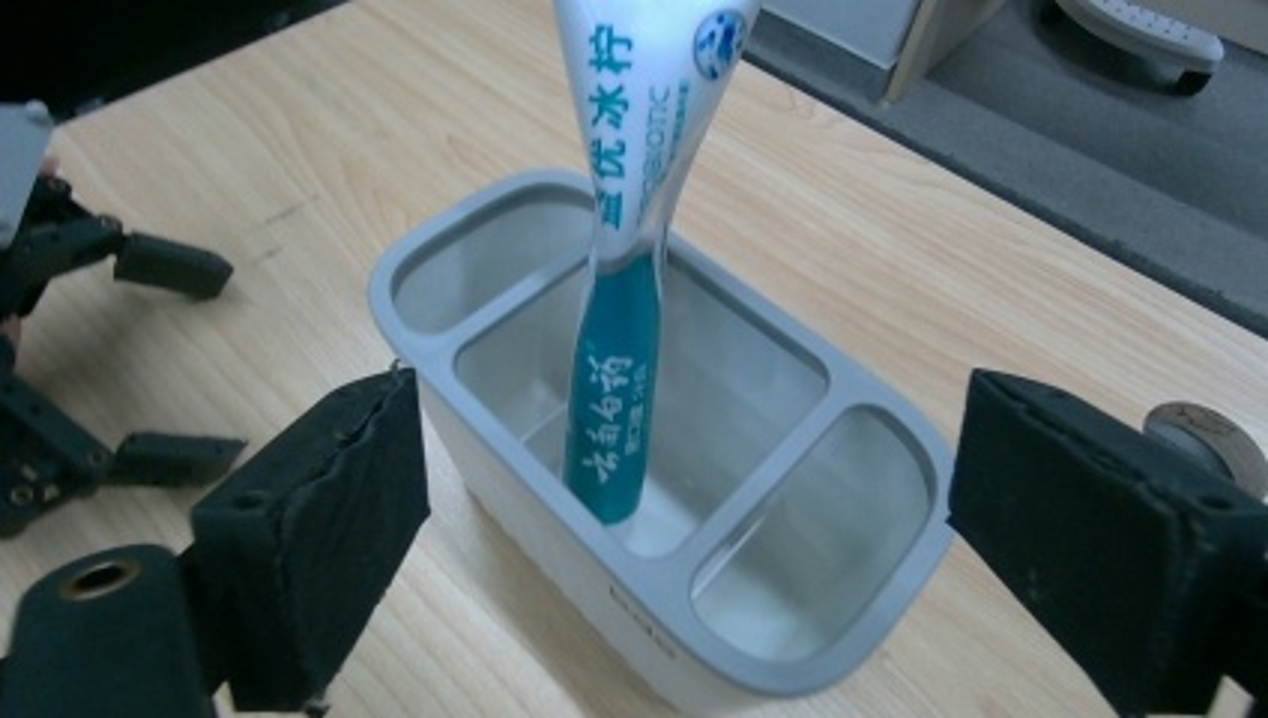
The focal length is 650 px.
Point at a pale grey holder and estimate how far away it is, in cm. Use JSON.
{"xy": [746, 590], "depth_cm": 23.3}
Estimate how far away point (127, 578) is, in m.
0.057
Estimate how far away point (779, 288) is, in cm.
31.7
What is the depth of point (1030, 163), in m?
1.243
